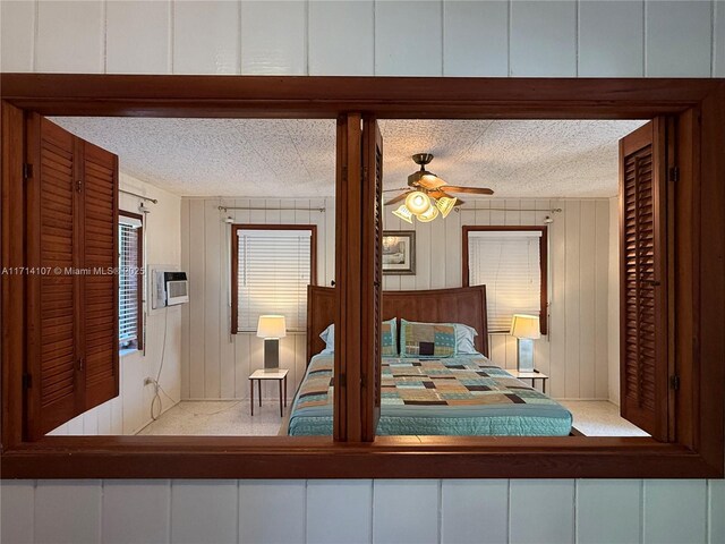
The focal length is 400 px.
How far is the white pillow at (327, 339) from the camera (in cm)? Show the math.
Edge pixels: (330, 324), (329, 352)
Actual size ≈ 29.1 cm
Size in pixels = √((330 − 329)² + (352 − 324)²) = 28 px
Depth = focal length × actual size / size in pixels = 400 × 29.1 / 28 = 415.7 cm
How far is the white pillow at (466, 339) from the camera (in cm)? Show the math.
Edge pixels: (463, 323), (463, 354)
Actual size ≈ 30.8 cm
Size in pixels = 354 − 323 = 31 px
Depth = focal length × actual size / size in pixels = 400 × 30.8 / 31 = 397.4 cm
